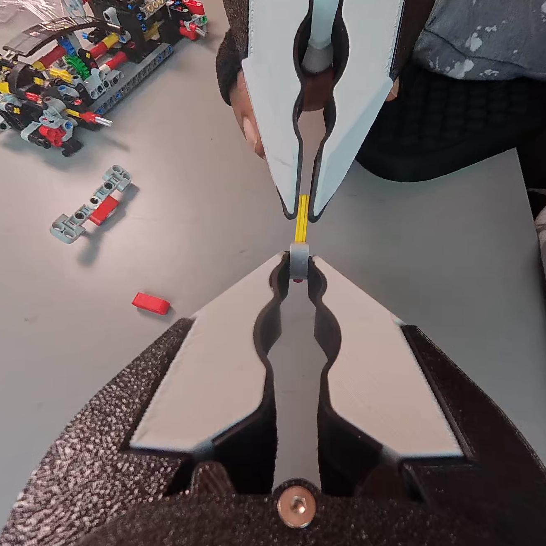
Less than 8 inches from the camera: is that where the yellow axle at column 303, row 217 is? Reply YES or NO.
YES
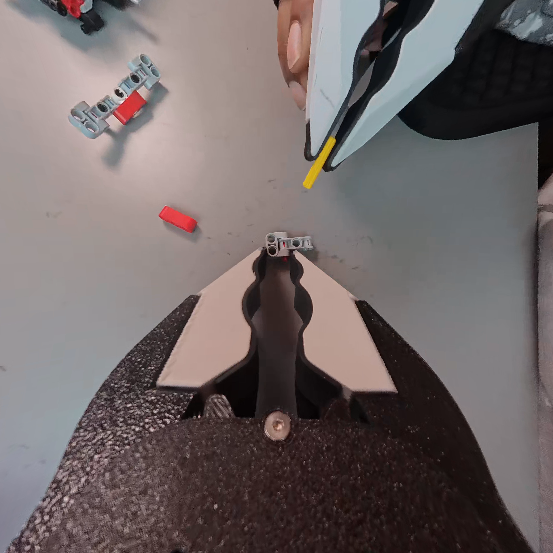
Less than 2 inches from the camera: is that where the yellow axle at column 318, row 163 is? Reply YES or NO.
NO
